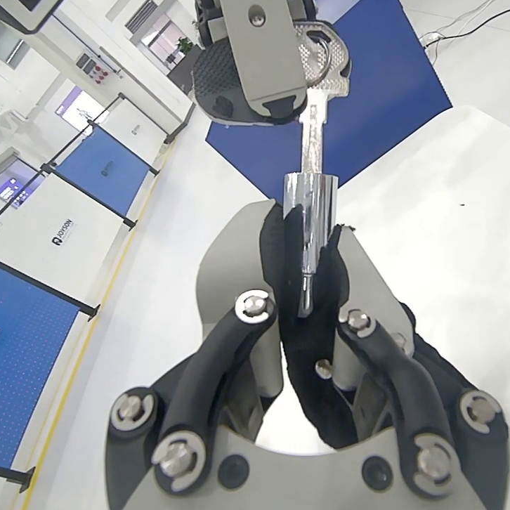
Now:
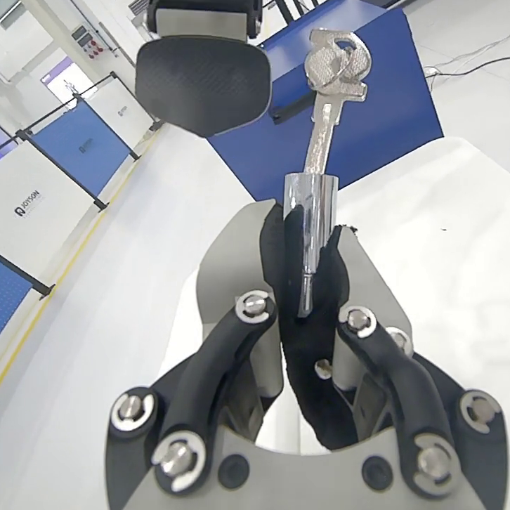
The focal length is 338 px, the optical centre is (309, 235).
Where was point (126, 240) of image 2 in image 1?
[159, 253]
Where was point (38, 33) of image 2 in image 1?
[45, 67]
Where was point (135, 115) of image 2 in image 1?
[149, 132]
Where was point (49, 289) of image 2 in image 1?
[95, 309]
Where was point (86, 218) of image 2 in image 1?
[118, 237]
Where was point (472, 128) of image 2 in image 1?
[484, 90]
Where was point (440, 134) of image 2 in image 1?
[448, 105]
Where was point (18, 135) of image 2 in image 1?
[43, 169]
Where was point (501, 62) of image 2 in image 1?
[507, 15]
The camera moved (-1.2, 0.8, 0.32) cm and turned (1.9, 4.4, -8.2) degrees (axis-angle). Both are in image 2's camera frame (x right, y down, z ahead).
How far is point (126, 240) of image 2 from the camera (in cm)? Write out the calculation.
Same point in image 1: (159, 253)
Lens distortion: small
Without the rotation = (159, 253) rotated by (-1.9, -4.4, 8.2) degrees = (125, 241)
Shift in x = 125 - 126 = -1 px, too small to triangulate
Estimated depth ≈ 291.7 cm
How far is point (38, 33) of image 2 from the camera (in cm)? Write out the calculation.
Same point in image 1: (45, 67)
Lens distortion: too large to triangulate
Estimated depth ≈ 478.7 cm
